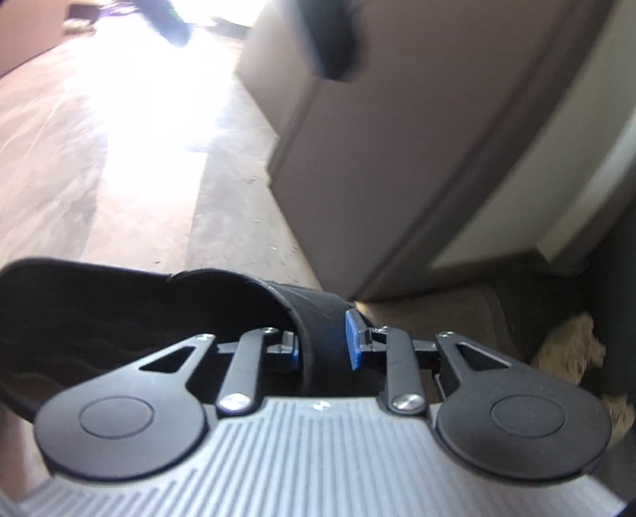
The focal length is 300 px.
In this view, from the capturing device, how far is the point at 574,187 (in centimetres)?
48.0

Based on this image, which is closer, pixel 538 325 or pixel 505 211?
pixel 505 211

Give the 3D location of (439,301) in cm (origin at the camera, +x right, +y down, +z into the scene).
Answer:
(15.1, 5.8, 36.5)

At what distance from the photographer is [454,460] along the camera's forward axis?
40 mm

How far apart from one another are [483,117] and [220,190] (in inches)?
11.95

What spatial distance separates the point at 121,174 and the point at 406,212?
0.334 metres

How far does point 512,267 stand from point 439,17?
55.5 centimetres

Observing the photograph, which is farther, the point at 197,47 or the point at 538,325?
the point at 197,47

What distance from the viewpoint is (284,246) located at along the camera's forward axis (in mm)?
328

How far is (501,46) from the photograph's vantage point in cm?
14.6

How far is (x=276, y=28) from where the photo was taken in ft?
1.526

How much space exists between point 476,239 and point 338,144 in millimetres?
207

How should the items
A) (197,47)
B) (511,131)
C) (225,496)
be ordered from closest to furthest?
1. (225,496)
2. (511,131)
3. (197,47)

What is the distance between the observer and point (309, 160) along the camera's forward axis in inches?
12.54

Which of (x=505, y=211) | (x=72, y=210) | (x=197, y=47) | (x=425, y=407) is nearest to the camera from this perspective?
(x=425, y=407)

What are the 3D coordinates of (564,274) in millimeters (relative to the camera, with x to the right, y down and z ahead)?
(681, 50, 636)

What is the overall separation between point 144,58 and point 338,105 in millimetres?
741

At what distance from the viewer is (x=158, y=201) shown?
0.295 m

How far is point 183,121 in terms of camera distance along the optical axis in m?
0.438

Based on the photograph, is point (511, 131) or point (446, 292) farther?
point (446, 292)

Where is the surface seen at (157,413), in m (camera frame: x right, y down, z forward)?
(-0.036, 0.033, 0.049)

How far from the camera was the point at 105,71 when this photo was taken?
457mm

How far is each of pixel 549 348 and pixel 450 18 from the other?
497 millimetres
